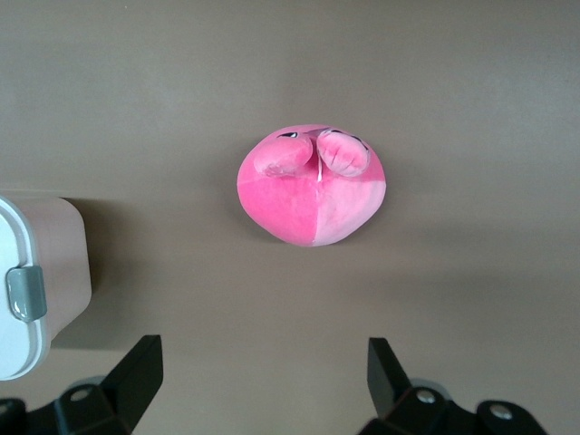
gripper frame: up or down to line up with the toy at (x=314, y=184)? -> Move up.
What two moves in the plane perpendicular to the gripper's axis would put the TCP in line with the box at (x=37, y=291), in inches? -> Shift 11.4 inches to the left and 2.2 inches down.
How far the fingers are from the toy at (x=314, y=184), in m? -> Something like 0.237 meters.
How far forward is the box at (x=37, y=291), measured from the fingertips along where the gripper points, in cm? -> About 24.8 centimeters along the axis.
